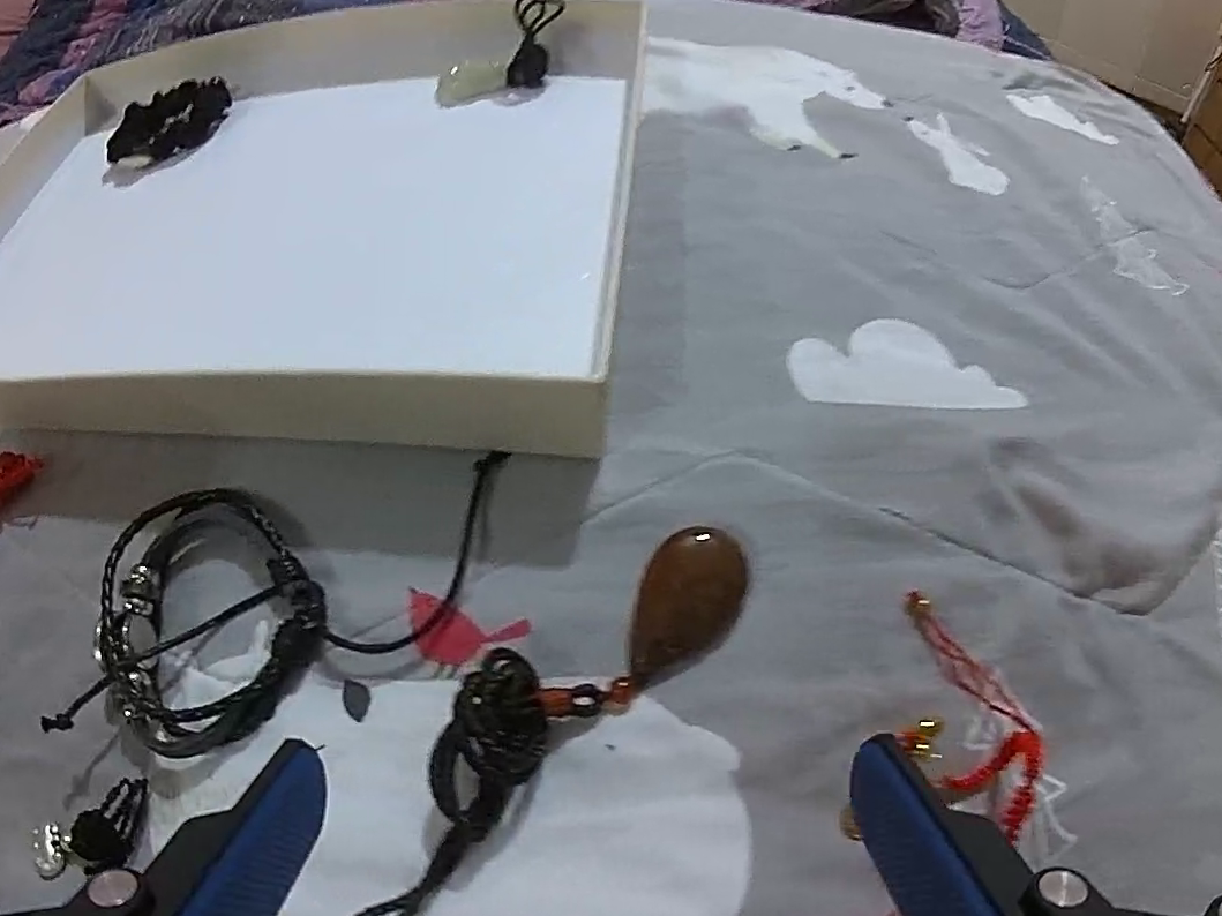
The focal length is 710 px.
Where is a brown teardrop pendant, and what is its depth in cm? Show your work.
Pixel: (687, 609)
Opposite edges: (671, 677), (709, 527)
Size in the image = sqrt((709 - 671)^2 + (677 - 527)^2) = 155 px
Physical size ≈ 3.7 cm
Distance = focal length * physical size / size in the image = 710 * 3.7 / 155 = 16.9 cm
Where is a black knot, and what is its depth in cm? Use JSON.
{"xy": [92, 828], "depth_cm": 13.3}
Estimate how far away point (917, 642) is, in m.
0.164
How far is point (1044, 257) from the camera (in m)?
0.225
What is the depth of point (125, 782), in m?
0.141
